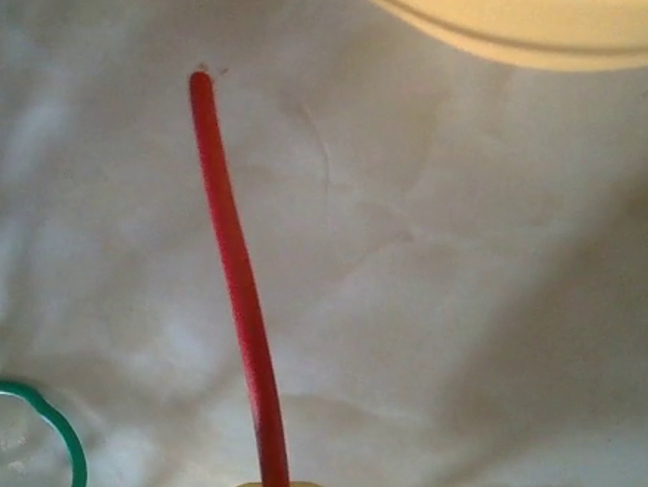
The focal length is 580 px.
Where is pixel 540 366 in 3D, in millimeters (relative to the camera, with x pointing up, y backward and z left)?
(-18, -89, -32)

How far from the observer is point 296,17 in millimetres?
97

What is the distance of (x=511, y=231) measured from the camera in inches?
3.52

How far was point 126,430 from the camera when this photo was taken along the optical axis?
0.11 metres

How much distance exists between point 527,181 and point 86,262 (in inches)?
3.07

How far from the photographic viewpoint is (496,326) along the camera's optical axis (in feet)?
0.29

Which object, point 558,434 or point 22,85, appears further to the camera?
point 22,85

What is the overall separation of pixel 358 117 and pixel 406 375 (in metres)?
0.04

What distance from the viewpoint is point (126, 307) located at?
0.11 m

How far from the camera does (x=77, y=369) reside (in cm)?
10.9

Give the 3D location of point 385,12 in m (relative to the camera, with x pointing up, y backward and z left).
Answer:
(0.035, -0.093, -0.009)

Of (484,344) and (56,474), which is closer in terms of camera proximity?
(484,344)

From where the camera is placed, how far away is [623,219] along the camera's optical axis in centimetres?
8.6

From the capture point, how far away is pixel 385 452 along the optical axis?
94 millimetres

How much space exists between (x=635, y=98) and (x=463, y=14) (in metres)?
0.03

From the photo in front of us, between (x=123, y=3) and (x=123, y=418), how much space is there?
0.250 ft

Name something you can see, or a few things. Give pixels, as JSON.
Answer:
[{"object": "red cable", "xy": [234, 274]}]
